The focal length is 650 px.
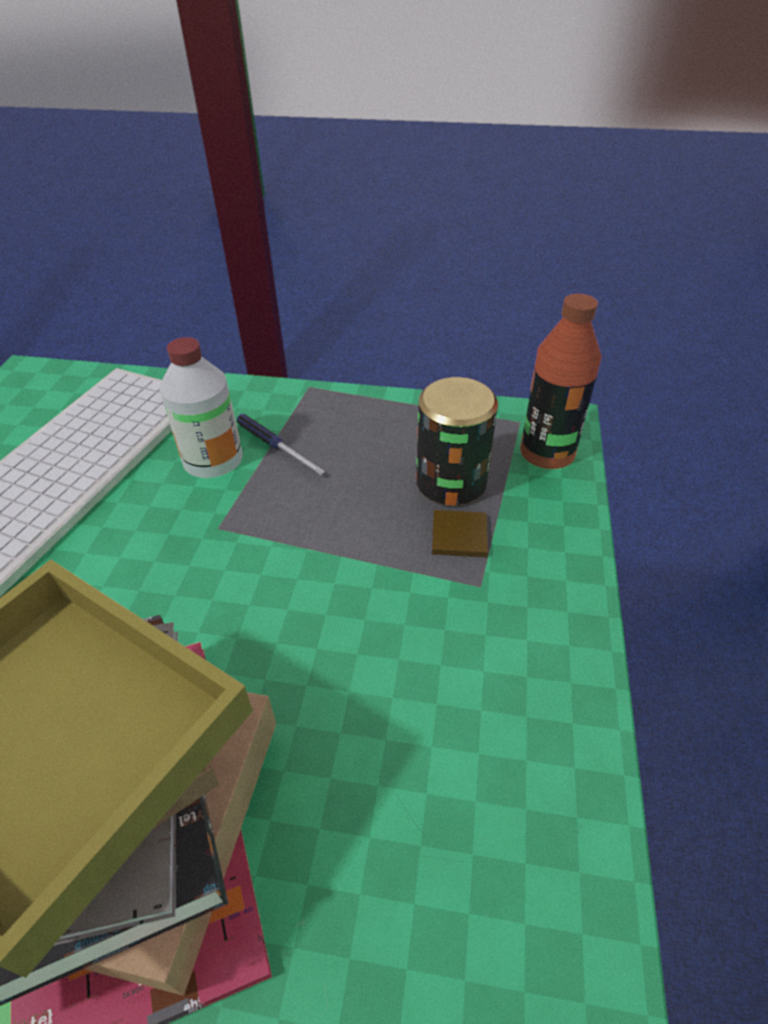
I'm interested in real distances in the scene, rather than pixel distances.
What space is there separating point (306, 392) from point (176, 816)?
537 mm

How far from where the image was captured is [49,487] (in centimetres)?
66.3

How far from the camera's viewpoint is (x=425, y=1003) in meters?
0.376

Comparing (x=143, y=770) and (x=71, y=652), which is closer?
(x=143, y=770)

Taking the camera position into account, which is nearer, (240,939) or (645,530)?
(240,939)

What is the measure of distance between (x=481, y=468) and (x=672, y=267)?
105.73 inches

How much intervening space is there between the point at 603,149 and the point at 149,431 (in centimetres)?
414.7

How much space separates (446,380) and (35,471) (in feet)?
1.434

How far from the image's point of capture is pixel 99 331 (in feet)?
8.199

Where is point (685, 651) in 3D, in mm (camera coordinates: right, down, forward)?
(691, 320, 1482)

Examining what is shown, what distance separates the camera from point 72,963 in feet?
1.107

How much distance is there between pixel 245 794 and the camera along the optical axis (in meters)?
0.432

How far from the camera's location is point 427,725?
49.5 centimetres

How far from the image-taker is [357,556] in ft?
2.012

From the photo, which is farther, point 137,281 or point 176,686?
point 137,281

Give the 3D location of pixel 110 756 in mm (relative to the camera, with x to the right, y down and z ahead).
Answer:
(-150, 134, 354)

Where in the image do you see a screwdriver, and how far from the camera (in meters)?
(273, 440), 0.715 meters

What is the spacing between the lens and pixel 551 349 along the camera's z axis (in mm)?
612

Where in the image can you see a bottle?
(200, 411)
